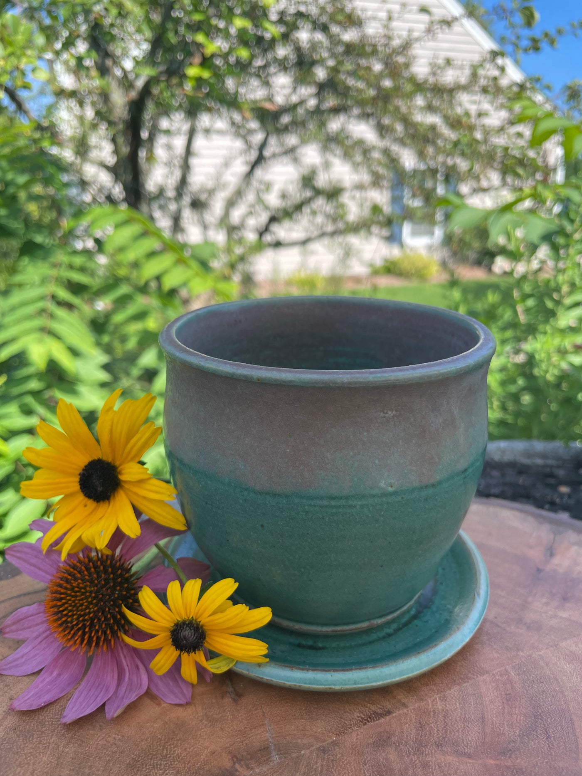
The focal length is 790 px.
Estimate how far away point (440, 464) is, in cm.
29.9
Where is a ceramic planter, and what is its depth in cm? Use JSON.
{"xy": [325, 448], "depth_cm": 28.7}
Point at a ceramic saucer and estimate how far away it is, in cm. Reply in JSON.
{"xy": [384, 641], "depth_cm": 33.2}
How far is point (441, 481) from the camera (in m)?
0.300
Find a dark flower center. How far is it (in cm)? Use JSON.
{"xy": [91, 600], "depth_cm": 32.3}
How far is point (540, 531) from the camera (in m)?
0.439
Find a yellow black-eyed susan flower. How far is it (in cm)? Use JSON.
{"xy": [99, 475], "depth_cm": 32.2}
